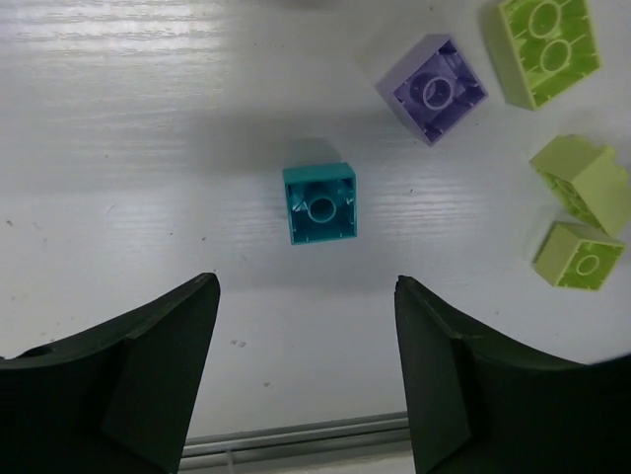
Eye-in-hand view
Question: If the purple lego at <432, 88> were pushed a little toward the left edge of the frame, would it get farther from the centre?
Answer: no

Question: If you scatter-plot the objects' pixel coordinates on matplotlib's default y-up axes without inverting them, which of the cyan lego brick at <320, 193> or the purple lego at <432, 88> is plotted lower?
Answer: the purple lego

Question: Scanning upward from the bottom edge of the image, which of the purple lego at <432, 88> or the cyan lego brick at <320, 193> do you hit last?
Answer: the purple lego

